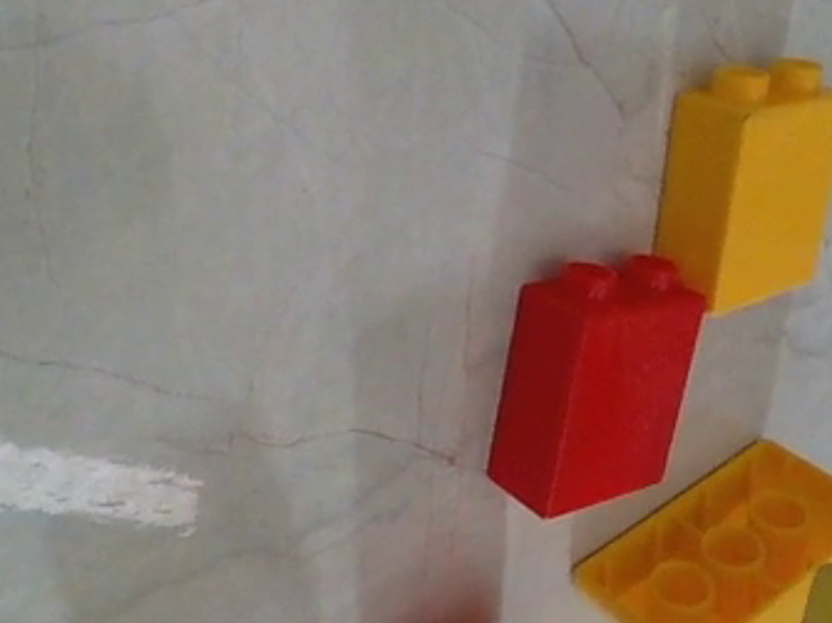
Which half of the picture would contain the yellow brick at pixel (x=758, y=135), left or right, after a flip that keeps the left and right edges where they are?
right
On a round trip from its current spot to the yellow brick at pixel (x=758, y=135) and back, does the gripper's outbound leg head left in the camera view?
no
